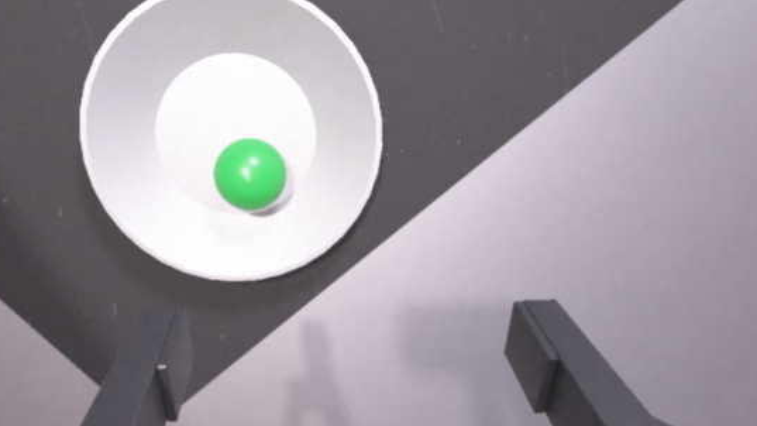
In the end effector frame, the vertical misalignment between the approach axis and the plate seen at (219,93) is 14 mm up.
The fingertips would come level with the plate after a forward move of 207 mm.
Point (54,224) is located 265 mm from the end effector's fingertips.
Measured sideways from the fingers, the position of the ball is 41 mm left.
